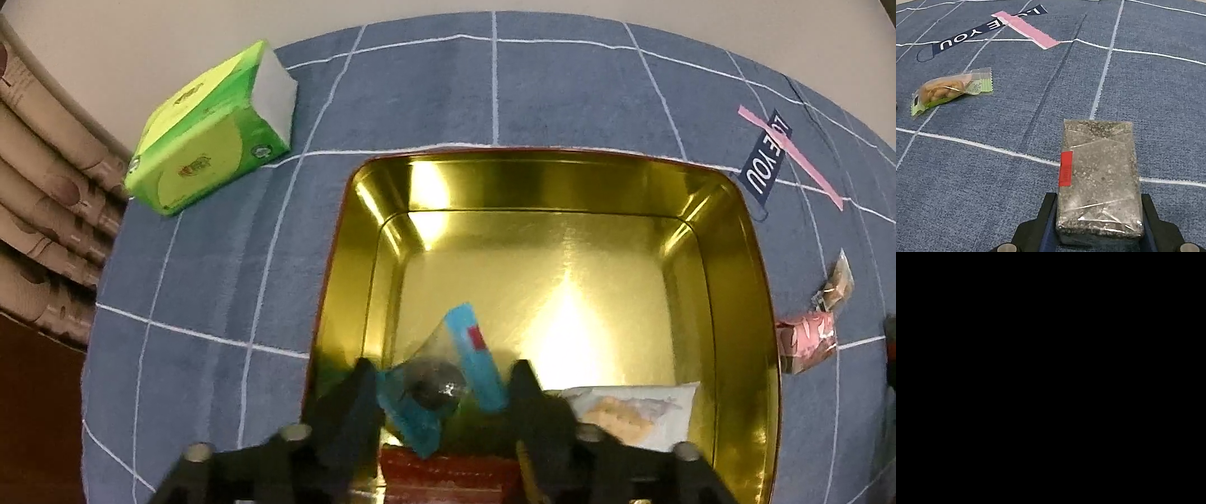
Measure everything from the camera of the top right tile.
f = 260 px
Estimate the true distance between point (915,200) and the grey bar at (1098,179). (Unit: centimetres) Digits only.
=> 11.2
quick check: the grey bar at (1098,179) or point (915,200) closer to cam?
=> grey bar at (1098,179)
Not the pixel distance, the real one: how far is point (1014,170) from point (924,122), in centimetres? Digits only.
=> 9.3
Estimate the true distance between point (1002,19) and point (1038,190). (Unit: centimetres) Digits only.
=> 22.8
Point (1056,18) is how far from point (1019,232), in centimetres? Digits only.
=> 23.8
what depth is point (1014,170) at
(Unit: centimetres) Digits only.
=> 14.4
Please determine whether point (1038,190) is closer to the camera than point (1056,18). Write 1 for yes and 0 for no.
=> 1
